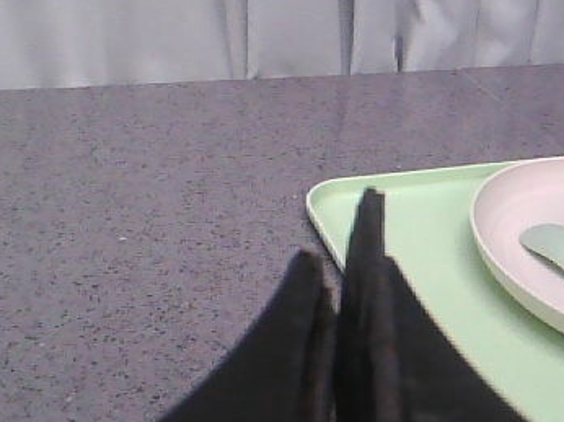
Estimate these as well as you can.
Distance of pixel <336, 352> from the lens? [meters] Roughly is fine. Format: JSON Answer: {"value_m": 0.11}
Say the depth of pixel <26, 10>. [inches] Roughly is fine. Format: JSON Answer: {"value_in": 27}
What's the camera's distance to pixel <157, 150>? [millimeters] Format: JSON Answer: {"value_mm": 639}
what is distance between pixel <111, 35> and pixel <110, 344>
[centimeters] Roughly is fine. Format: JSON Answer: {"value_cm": 37}
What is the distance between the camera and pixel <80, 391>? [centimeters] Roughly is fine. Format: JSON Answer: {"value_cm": 42}
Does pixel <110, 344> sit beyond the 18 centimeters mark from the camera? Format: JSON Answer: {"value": true}
